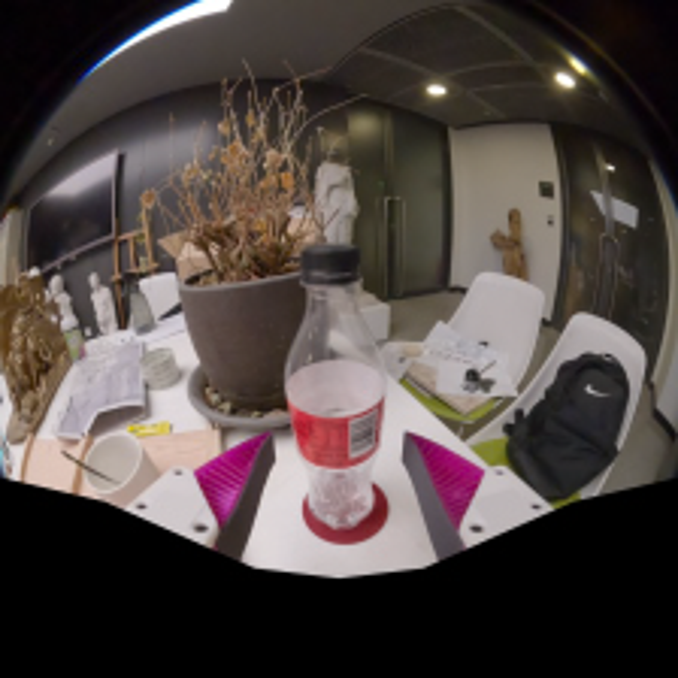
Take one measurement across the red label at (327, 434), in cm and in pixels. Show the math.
True size: about 4.9 cm
Endpoints: (298, 436), (380, 433)
Size in pixels = sqrt((380 - 298)^2 + (436 - 433)^2) = 82 px
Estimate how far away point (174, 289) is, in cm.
135.6
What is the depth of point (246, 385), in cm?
32.8
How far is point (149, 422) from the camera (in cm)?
33.3
